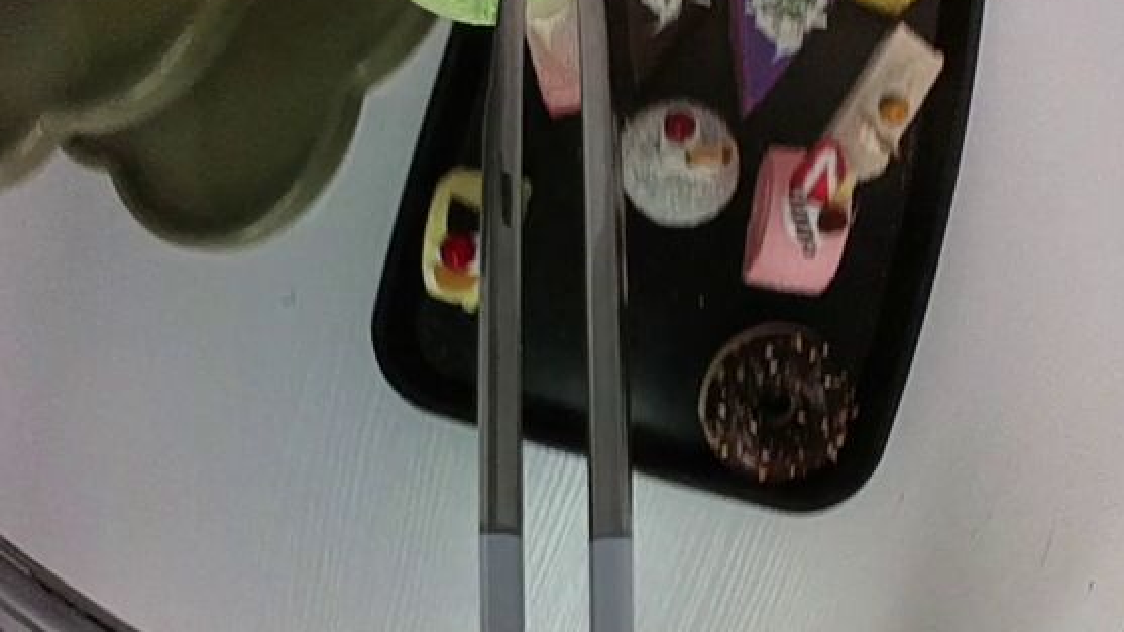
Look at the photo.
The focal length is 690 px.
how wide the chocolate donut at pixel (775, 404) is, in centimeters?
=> Approx. 6.5 cm
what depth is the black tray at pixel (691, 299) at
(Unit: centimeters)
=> Approx. 31.7 cm
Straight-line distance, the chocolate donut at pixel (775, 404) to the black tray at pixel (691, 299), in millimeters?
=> Approx. 63 mm
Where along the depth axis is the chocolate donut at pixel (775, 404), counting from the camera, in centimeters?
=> Approx. 28.7 cm
